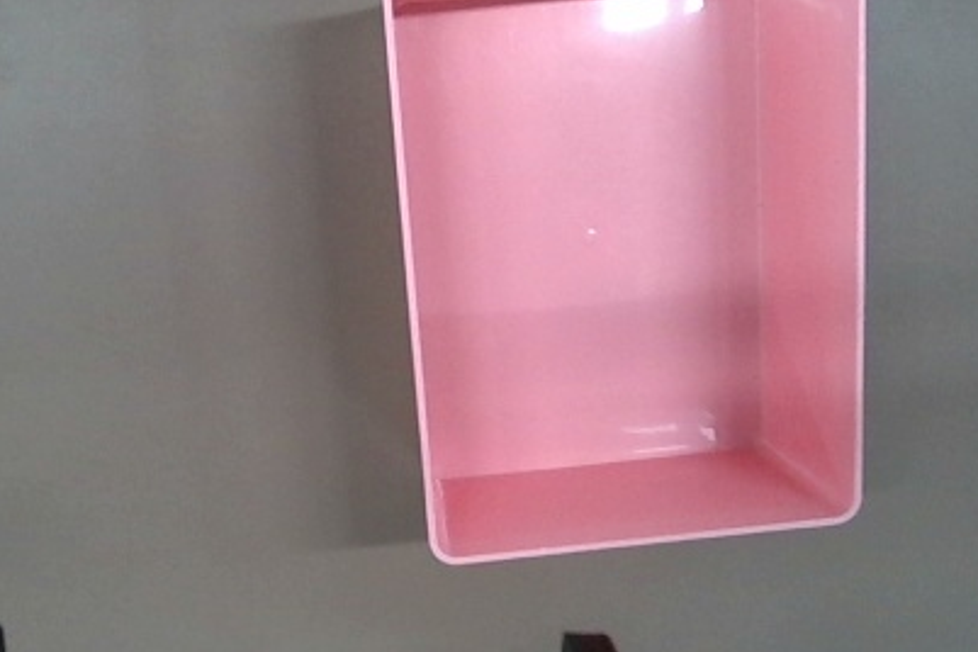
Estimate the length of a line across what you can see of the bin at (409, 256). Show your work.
Physical size ≈ 25.5 cm
Opposite edges: (406, 262), (864, 222)
Apparent size = sqrt((864 - 406)^2 + (262 - 222)^2) = 460 px
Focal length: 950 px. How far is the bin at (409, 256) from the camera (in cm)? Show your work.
Depth = focal length * physical size / apparent size = 950 * 25.5 / 460 = 52.7 cm
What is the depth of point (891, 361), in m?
0.604
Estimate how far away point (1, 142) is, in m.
0.567
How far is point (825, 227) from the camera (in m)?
0.521
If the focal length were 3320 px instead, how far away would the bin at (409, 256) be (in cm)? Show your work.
Depth = focal length * physical size / apparent size = 3320 * 25.5 / 460 = 184.0 cm
